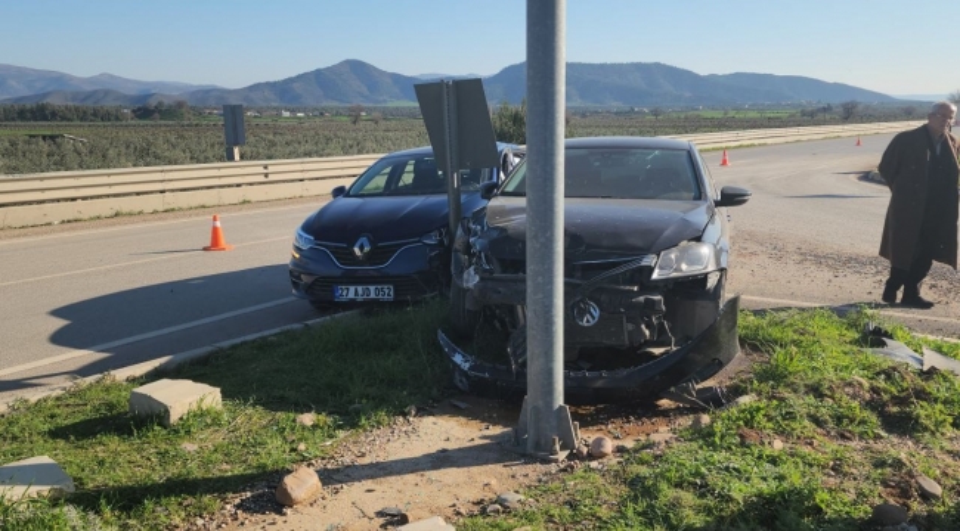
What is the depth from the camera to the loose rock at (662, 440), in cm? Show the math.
Edge pixels: (646, 439), (674, 438)
True span parallel to the image plane: about 14.9 cm
Span in the image = sqrt((674 - 646)^2 + (439 - 438)^2) = 28 px
Focal length: about 870 px
Depth = focal length * true span / span in the image = 870 * 14.9 / 28 = 463.0 cm
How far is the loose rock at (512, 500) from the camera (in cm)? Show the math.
Edge pixels: (496, 497), (524, 500)
True span parallel to the image plane: about 12.7 cm
Span in the image = sqrt((524 - 496)^2 + (500 - 497)^2) = 28 px
Depth = focal length * true span / span in the image = 870 * 12.7 / 28 = 394.6 cm
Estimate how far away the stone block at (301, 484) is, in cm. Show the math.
Edge pixels: (276, 488), (322, 488)
True span parallel to the image plane: about 21.7 cm
Span in the image = 322 - 276 = 46 px
Depth = focal length * true span / span in the image = 870 * 21.7 / 46 = 410.4 cm
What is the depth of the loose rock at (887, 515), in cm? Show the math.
Edge pixels: (871, 514), (908, 514)
True span parallel to the image plane: about 15.5 cm
Span in the image = 908 - 871 = 37 px
Depth = focal length * true span / span in the image = 870 * 15.5 / 37 = 364.5 cm
